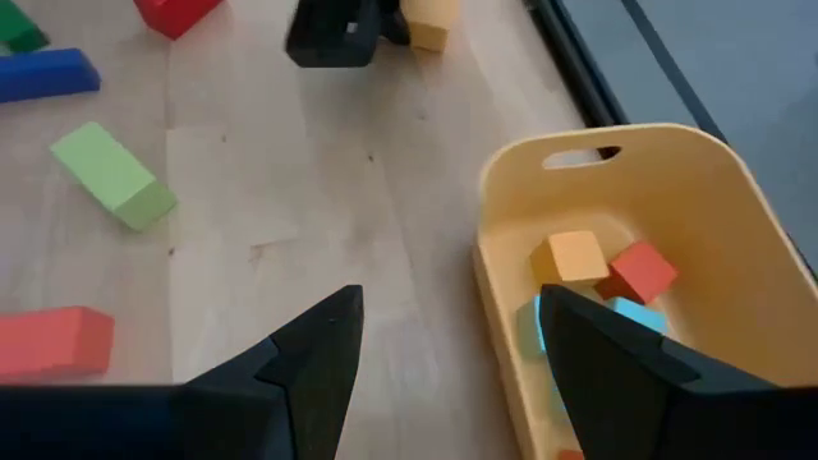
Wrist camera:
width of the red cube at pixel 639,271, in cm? Looks like 3.1 centimeters.
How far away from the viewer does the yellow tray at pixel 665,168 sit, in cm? 23.8 centimeters, roughly.
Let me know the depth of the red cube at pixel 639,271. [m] Approximately 0.236 meters.
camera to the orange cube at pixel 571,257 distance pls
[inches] It's roughly 9.3 inches from the lens.
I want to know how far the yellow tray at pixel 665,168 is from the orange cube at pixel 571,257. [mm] Roughly 76 millimeters in a straight line.
